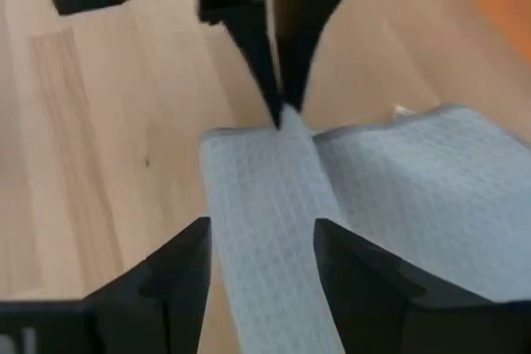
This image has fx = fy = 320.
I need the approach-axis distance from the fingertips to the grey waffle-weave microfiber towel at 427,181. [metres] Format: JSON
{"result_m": 0.09}

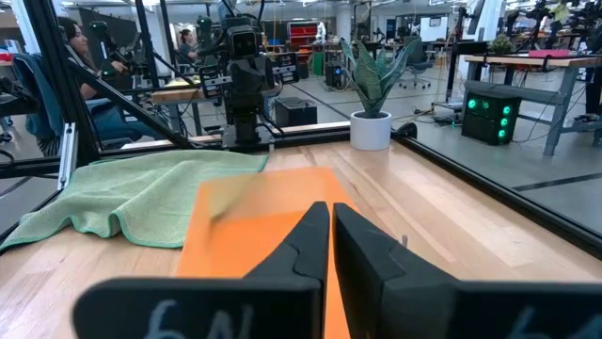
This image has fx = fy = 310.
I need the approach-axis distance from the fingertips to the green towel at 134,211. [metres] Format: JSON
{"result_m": 0.29}

